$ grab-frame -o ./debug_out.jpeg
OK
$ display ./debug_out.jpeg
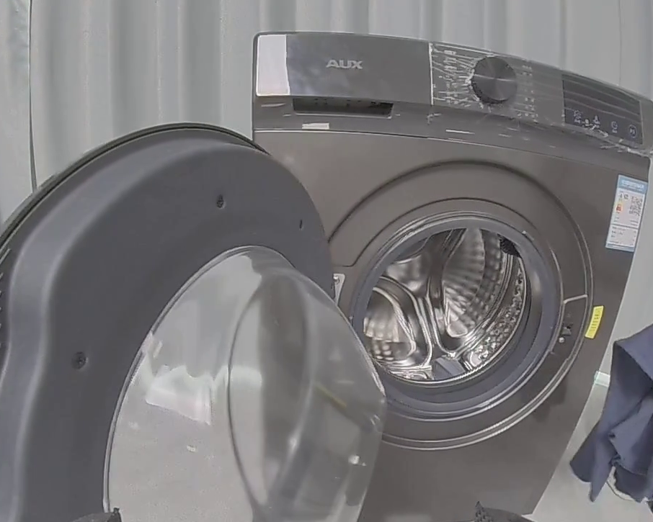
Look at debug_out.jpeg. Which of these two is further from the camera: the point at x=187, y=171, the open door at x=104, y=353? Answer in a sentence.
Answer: Between the point at x=187, y=171 and the open door at x=104, y=353, the more distant from the lens is the point at x=187, y=171.
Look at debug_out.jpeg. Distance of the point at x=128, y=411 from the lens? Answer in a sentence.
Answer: The point at x=128, y=411 sits 163 millimeters from the camera.
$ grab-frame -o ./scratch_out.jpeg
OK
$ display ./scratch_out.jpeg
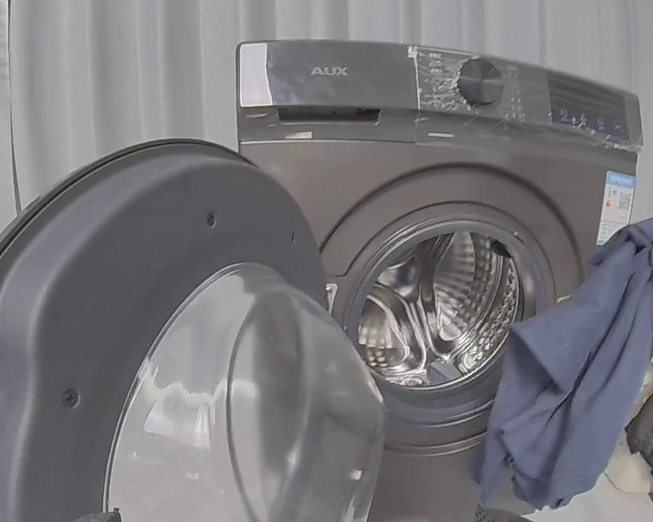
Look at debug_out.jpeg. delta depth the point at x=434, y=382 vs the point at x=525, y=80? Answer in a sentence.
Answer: Seen from the camera, the point at x=434, y=382 lies further off than the point at x=525, y=80 by about 172 millimeters.
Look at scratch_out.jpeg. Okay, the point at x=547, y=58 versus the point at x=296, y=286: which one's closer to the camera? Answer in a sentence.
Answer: Out of the point at x=547, y=58 and the point at x=296, y=286, closest to the camera is the point at x=296, y=286.
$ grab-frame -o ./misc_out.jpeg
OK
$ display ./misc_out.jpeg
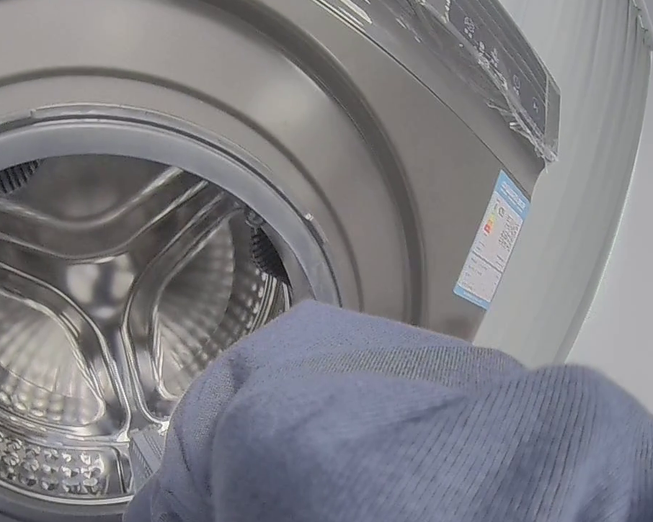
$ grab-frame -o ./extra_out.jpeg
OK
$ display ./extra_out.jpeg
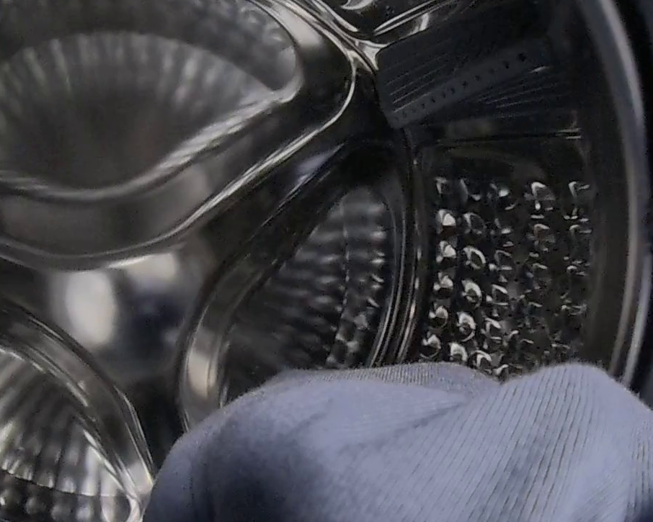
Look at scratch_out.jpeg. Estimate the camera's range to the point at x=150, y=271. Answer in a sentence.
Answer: The camera's distance to the point at x=150, y=271 comes out to 166 millimeters.
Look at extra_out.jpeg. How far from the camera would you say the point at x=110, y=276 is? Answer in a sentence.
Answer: The camera sees the point at x=110, y=276 at a depth of 206 millimeters.
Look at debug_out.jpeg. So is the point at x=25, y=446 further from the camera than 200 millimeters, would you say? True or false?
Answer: False.
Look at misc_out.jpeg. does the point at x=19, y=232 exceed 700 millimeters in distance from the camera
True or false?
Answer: False.
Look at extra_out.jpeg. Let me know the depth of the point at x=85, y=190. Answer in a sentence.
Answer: The camera depth at the point at x=85, y=190 is 200 millimeters.
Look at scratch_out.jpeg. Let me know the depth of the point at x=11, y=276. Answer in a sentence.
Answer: The depth of the point at x=11, y=276 is 118 millimeters.
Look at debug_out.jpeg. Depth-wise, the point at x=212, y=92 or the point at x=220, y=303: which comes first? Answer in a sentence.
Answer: Of the point at x=220, y=303 and the point at x=212, y=92, the one nearer the lens is the point at x=220, y=303.
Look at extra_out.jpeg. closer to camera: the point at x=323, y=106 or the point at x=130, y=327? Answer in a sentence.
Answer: Measured from the camera, the closer of the point at x=323, y=106 and the point at x=130, y=327 is the point at x=130, y=327.
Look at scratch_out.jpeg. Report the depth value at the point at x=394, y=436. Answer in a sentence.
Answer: From the lens, the point at x=394, y=436 is about 560 millimeters away.
